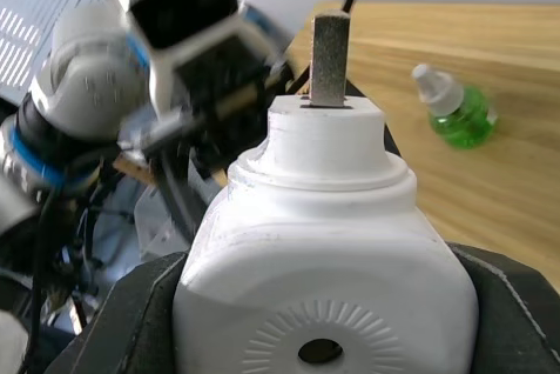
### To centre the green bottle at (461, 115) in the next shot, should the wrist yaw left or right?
Right

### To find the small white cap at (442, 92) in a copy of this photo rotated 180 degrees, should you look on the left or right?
Left

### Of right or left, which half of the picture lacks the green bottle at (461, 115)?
Left

